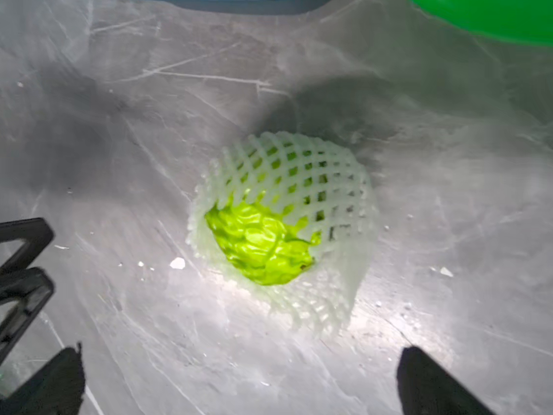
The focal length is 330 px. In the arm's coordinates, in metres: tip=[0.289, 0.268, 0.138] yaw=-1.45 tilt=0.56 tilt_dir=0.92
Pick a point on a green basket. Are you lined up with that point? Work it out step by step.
Green basket: pixel (510, 6)
Spot straight below the gripper: (291, 282)
Gap right in the picture ≈ 0.066 m
Gap up in the picture ≈ 0.094 m
Picture right, in the arm's axes = (cos(yaw), sin(yaw)) = (cos(-1.45), sin(-1.45)) = (0.121, -0.993)
Picture up, in the arm's axes = (-sin(yaw), cos(yaw)) = (0.993, 0.121)
Move = gap right · picture right + gap up · picture up = 0.066 · (0.121, -0.993) + 0.094 · (0.993, 0.121) = (0.101, -0.054) m
New position = tip + move = (0.289, 0.268) + (0.101, -0.054) = (0.390, 0.214) m
Length of the move = √(0.101² + (-0.054)²) = 0.115 m
Lined up (within 0.02 m)? 0.115 ≥ 0.02, so no
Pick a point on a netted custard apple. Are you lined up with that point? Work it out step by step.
Netted custard apple: pixel (259, 248)
Spot straight below the gripper: (291, 282)
Gap right in the picture ≈ -0.014 m
Gap up in the picture ≈ 0.016 m
Picture right, in the arm's axes = (cos(yaw), sin(yaw)) = (cos(-1.45), sin(-1.45)) = (0.121, -0.993)
Picture up, in the arm's axes = (-sin(yaw), cos(yaw)) = (0.993, 0.121)
Move = gap right · picture right + gap up · picture up = -0.014 · (0.121, -0.993) + 0.016 · (0.993, 0.121) = (0.014, 0.016) m
New position = tip + move = (0.289, 0.268) + (0.014, 0.016) = (0.303, 0.284) m
Length of the move = √(0.014² + 0.016²) = 0.021 m
Lined up (within 0.02 m)? 0.021 ≥ 0.02, so no
